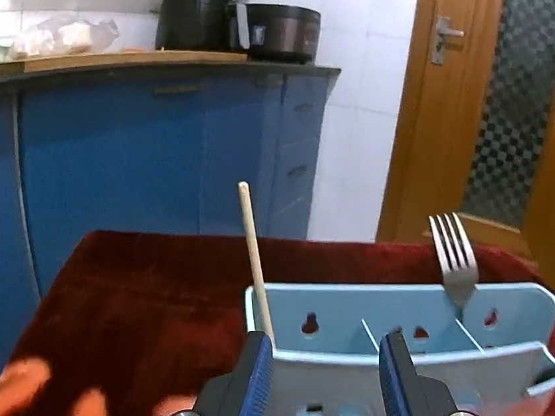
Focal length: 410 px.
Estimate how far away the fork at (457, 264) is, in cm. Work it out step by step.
Physical size ≈ 5.6 cm
Edges: (445, 214), (467, 303)
Apparent size = sqrt((467 - 445)^2 + (303 - 214)^2) = 92 px
Depth = focal length * physical size / apparent size = 410 * 5.6 / 92 = 25.0 cm
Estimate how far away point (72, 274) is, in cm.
35.9
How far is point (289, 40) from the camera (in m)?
1.29
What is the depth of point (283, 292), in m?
0.21
